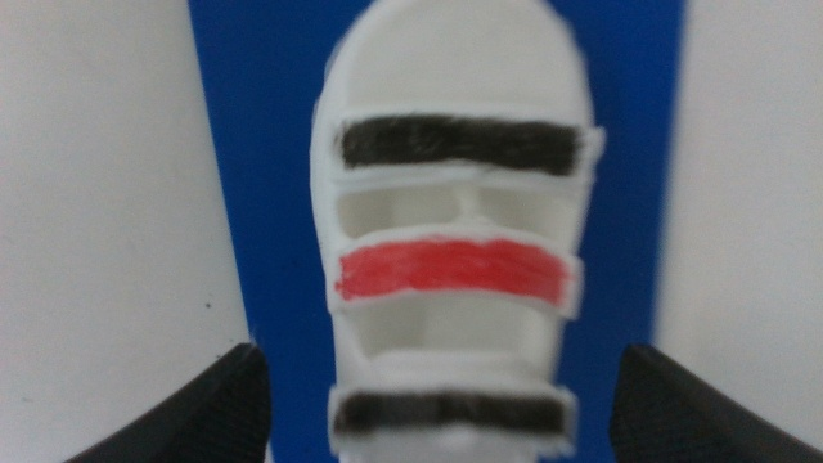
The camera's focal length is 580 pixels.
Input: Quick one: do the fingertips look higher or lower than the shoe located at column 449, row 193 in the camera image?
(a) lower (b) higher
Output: (a) lower
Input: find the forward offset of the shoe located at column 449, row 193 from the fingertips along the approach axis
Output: 0.9 cm
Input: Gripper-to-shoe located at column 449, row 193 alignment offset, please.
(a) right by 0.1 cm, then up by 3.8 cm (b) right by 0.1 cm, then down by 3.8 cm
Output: (a) right by 0.1 cm, then up by 3.8 cm
